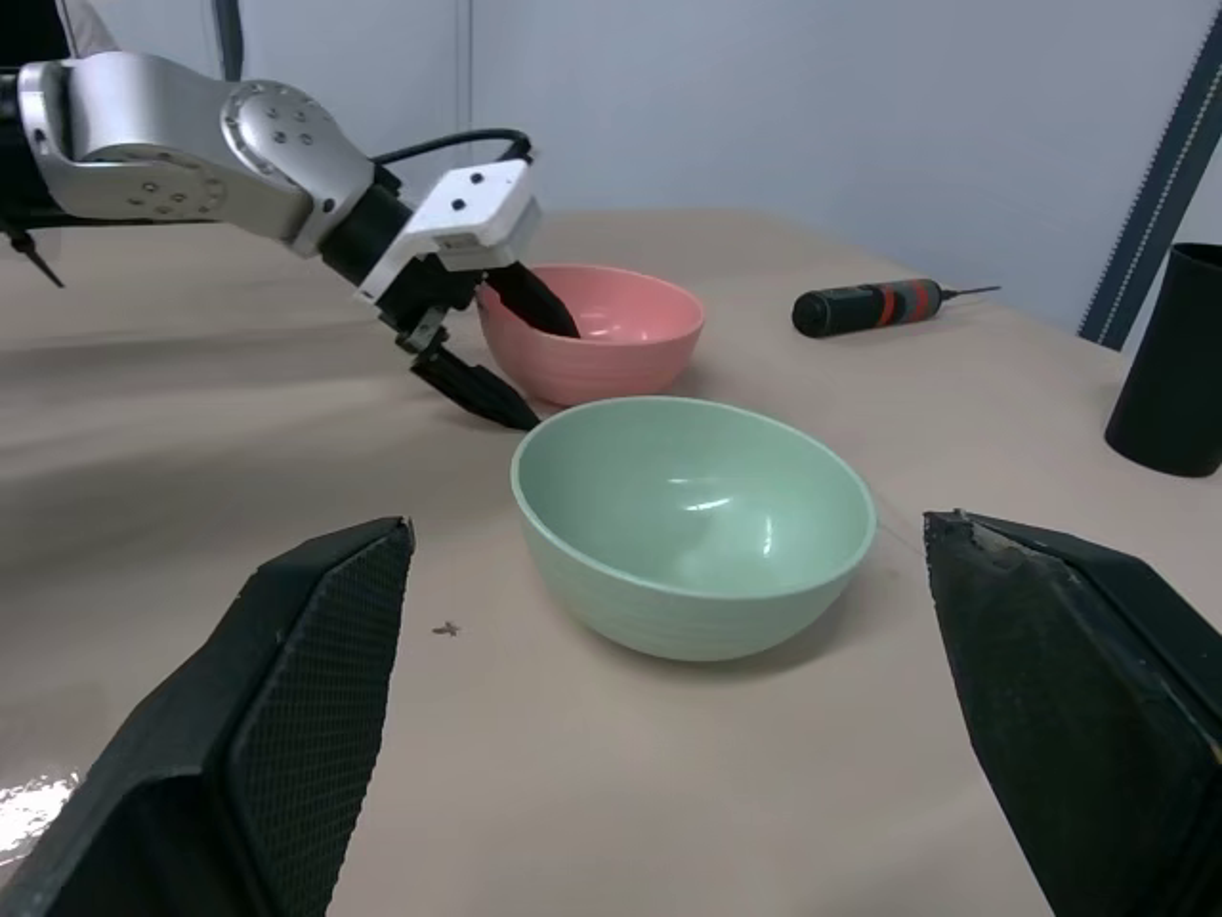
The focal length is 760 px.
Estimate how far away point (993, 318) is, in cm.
66.2
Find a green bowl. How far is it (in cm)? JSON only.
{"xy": [694, 530], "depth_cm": 32.4}
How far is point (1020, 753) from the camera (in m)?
0.077
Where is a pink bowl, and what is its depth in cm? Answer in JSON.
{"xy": [638, 323], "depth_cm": 48.3}
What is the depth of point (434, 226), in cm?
33.3
